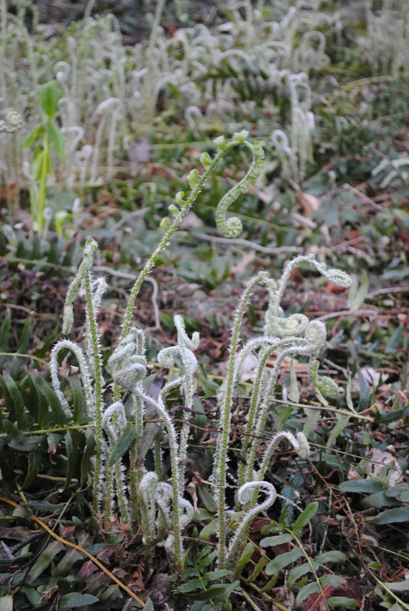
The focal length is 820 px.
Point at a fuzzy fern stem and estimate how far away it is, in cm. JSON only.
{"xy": [225, 418], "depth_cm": 55.1}
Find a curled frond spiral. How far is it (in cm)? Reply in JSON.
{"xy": [239, 189], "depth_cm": 53.8}
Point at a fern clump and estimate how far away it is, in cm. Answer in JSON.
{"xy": [130, 379], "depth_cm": 52.9}
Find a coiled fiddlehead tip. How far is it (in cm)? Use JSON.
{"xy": [323, 381], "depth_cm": 54.0}
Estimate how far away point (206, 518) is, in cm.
59.8
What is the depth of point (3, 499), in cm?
62.3
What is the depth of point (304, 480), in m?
0.62
